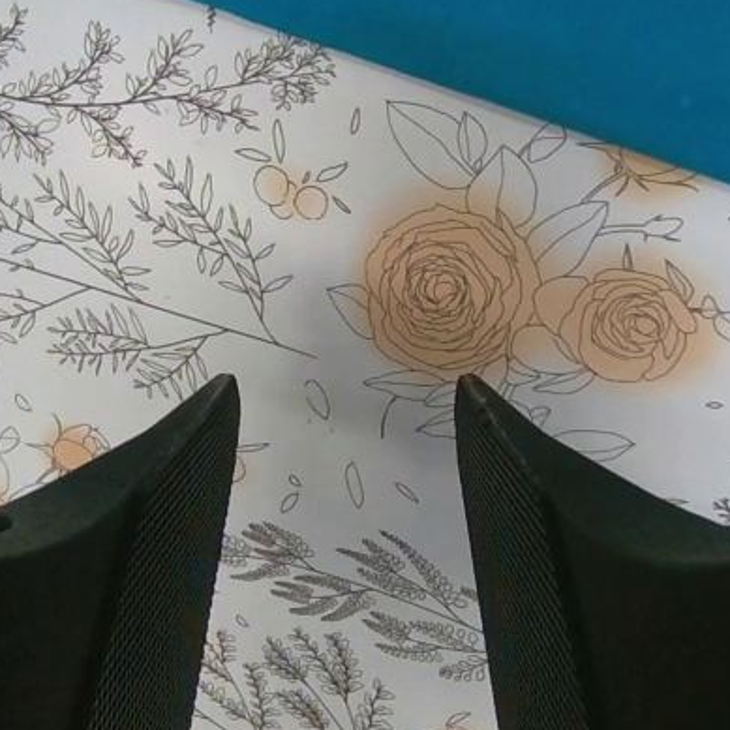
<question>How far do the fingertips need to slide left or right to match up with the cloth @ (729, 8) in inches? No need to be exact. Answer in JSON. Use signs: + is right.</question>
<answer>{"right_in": 3}</answer>
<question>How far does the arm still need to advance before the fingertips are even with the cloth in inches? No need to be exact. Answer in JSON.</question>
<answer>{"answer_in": 2}</answer>
